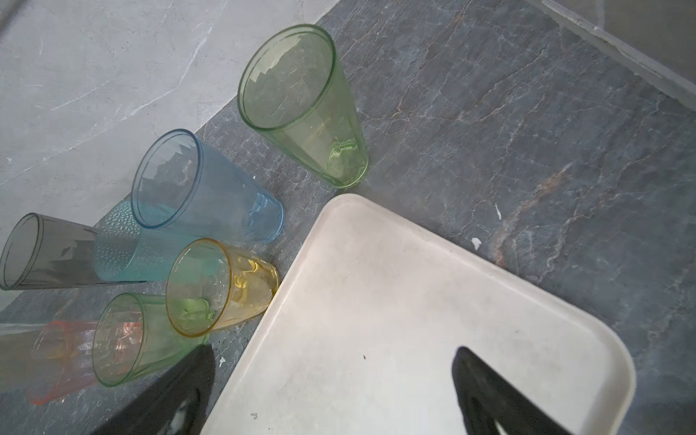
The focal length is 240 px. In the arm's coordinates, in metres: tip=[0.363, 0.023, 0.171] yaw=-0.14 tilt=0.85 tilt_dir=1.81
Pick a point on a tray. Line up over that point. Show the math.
Tray: at (385, 296)
Going straight down, the gripper lands at: (400, 325)
Offset right in the image ≈ -0.013 m
Offset up in the image ≈ 0.024 m
Image right, in the arm's axes = (cos(yaw), sin(yaw)) = (cos(-0.14), sin(-0.14)) = (0.990, -0.140)
Image up, in the arm's axes = (-sin(yaw), cos(yaw)) = (0.140, 0.990)
Move = offset right × image right + offset up × image up = -0.013 × (0.990, -0.140) + 0.024 × (0.140, 0.990) = (-0.010, 0.026) m
New position = tip + move = (0.363, 0.023) + (-0.010, 0.026) = (0.353, 0.049) m
Distance to move = √((-0.010)² + 0.026²) = 0.028 m
Lined up before the move (within 0.02 m)? 0.028 ≥ 0.02, so no
